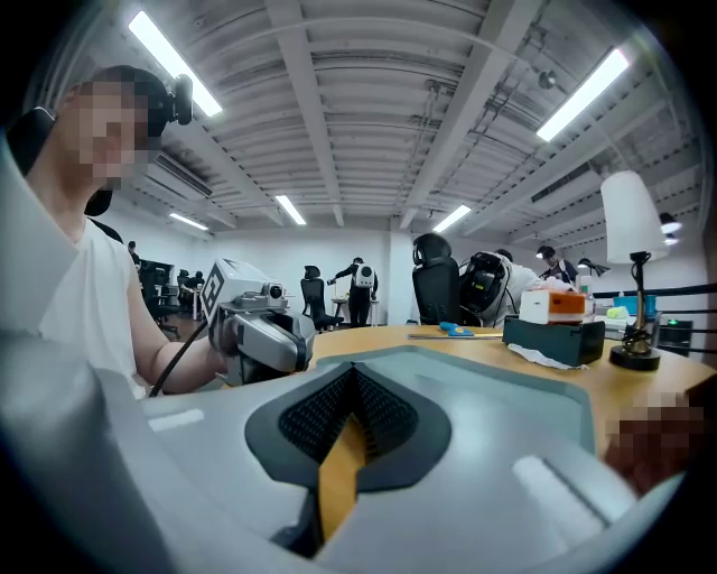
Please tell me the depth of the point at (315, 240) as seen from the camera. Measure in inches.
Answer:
Roughly 171.4 in from the viewpoint.
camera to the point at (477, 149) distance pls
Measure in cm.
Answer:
Depth: 174.1 cm.
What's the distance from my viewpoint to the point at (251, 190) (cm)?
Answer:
I'd say 271.9 cm.
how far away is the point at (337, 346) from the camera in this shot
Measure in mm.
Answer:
392 mm or so.
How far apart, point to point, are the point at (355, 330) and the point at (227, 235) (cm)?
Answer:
548.0 cm
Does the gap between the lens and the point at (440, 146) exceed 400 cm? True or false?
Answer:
false
